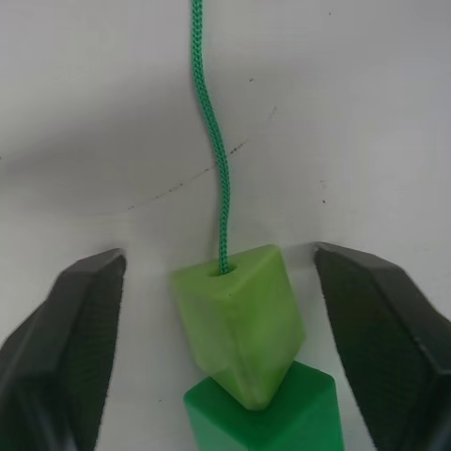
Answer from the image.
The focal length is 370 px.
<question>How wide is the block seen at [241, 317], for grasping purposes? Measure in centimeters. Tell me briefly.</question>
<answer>Just about 2.9 centimetres.</answer>
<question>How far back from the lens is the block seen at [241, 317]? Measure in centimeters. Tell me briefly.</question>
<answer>Roughly 7.9 centimetres from the viewpoint.</answer>
